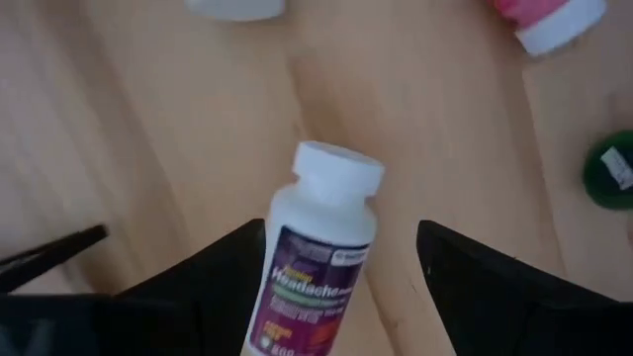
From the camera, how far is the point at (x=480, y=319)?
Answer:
I'd say 2.9 inches.
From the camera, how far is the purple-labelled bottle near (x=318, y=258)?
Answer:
I'd say 6.5 inches.
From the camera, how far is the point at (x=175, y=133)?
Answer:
I'd say 8.6 inches.
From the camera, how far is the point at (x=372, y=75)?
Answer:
I'd say 8.1 inches.
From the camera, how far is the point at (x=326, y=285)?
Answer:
I'd say 6.7 inches.
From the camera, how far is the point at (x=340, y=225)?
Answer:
I'd say 6.5 inches.
